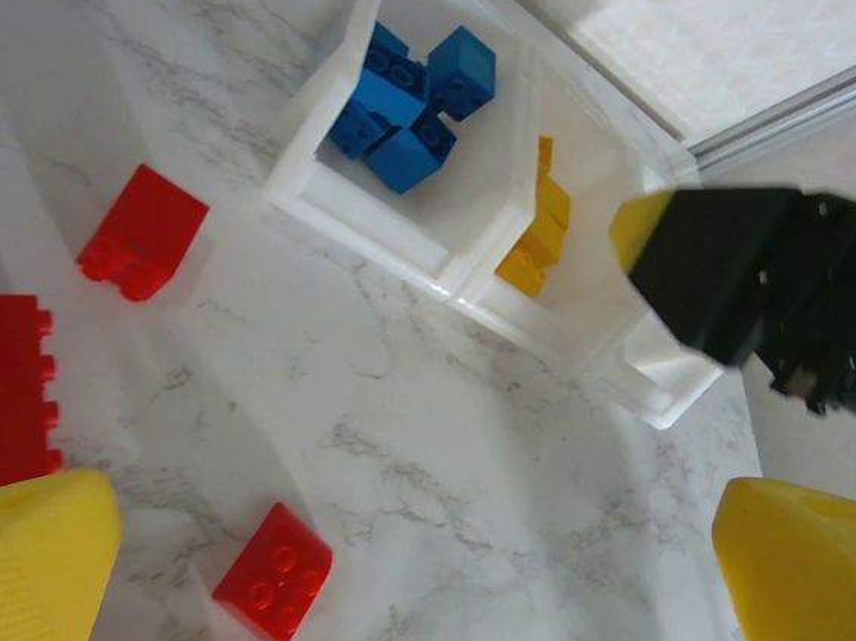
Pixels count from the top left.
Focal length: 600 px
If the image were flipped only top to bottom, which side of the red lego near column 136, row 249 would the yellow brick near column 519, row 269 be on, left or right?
right
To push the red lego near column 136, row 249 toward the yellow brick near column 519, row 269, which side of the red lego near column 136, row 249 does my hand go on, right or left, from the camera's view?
left
